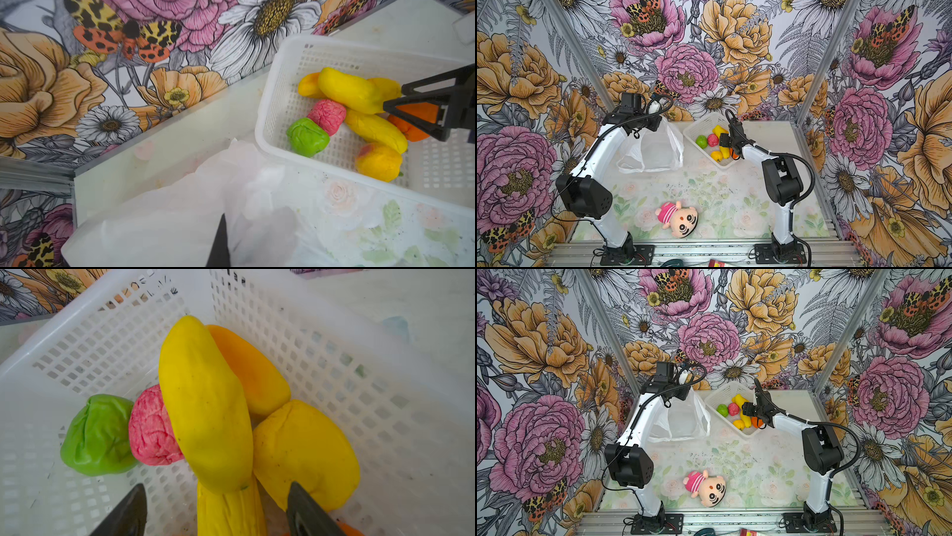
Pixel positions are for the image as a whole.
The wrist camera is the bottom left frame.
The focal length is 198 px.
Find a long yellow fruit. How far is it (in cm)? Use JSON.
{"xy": [226, 518], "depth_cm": 13.6}
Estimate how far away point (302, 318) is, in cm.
12.6
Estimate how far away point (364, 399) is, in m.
0.124
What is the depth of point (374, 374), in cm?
10.6
